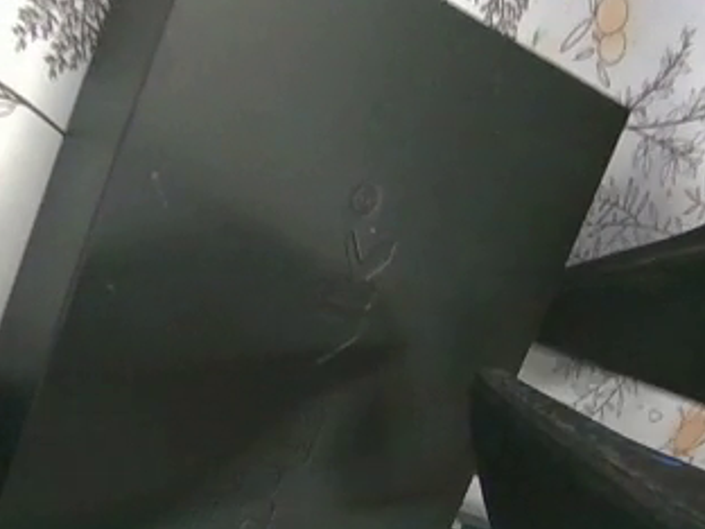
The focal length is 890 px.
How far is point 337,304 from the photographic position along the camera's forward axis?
15.5 centimetres

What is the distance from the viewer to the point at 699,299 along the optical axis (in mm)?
201

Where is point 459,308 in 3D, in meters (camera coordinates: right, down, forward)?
(0.020, 0.008, 0.173)

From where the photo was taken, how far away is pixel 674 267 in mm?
197

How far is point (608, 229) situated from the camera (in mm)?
231

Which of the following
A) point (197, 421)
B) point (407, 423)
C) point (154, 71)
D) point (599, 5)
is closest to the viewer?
point (154, 71)

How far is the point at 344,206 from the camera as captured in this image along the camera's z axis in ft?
0.492

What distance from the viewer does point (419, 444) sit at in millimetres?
178

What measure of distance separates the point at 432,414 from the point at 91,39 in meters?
0.095

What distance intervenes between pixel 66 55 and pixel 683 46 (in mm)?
153

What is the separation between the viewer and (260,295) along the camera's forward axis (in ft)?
0.476

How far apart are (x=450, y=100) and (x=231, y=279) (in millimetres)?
50

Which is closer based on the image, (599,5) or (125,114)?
(125,114)

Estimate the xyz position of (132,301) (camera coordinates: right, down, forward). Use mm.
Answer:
(-33, 6, 131)

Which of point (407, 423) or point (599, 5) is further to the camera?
point (599, 5)

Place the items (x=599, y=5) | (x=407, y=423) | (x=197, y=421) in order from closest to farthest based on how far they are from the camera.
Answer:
(x=197, y=421)
(x=407, y=423)
(x=599, y=5)

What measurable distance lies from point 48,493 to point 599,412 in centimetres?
16.4

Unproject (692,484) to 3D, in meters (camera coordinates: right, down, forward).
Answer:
(0.036, 0.024, 0.100)

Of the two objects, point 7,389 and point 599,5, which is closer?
point 7,389

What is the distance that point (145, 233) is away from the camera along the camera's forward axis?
0.425 feet

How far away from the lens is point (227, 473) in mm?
151

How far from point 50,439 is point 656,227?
0.170 m
